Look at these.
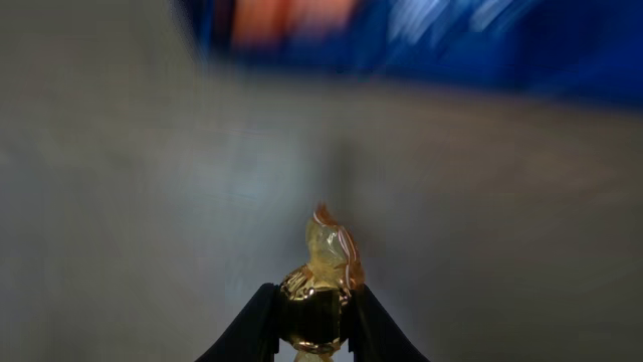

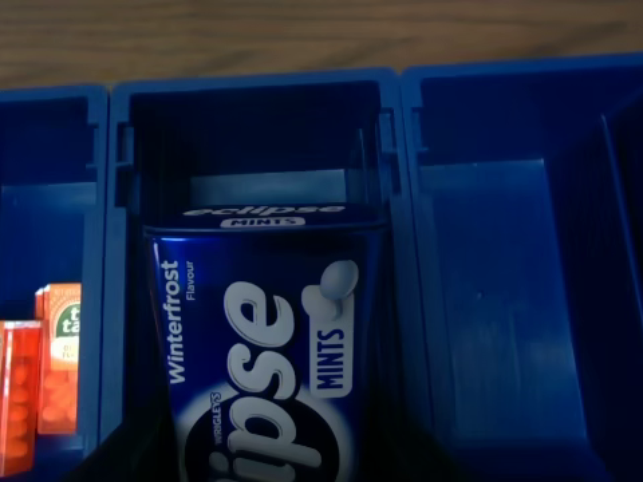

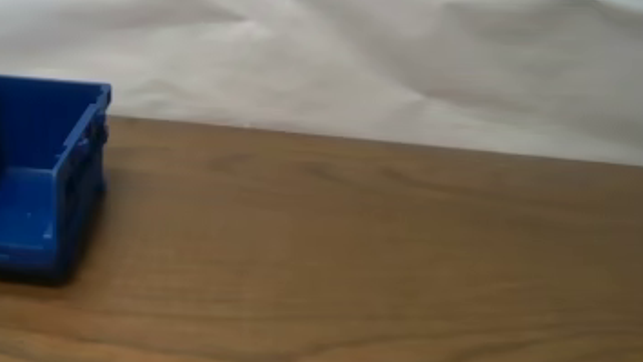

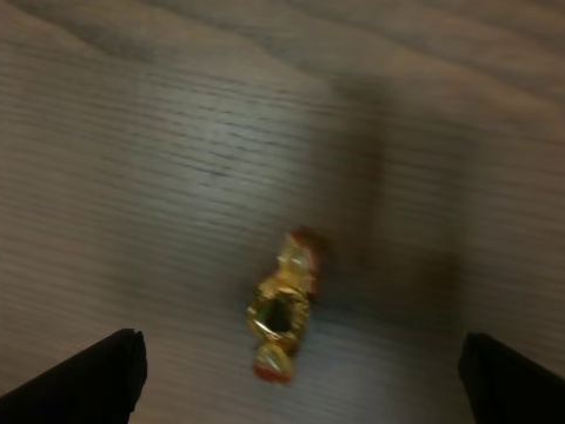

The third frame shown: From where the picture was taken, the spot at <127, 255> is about 39.4 centimetres away.
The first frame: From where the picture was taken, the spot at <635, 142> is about 21.5 centimetres away.
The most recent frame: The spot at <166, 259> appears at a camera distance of 15.2 centimetres.
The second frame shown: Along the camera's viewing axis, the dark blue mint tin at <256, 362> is 6.5 centimetres out.
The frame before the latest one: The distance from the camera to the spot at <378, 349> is 36.0 centimetres.
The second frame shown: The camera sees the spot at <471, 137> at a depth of 19.9 centimetres.
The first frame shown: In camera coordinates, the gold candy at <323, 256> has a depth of 9.0 centimetres.
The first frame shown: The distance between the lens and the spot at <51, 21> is 22.4 centimetres.
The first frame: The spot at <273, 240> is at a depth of 22.1 centimetres.
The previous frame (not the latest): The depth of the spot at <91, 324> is 33.1 centimetres.
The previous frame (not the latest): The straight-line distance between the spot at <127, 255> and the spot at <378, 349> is 17.7 centimetres.
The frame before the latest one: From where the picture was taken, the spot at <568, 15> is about 56.7 centimetres away.
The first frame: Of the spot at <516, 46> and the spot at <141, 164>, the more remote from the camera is the spot at <141, 164>.
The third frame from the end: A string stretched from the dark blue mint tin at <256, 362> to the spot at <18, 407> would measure 16.8 centimetres.
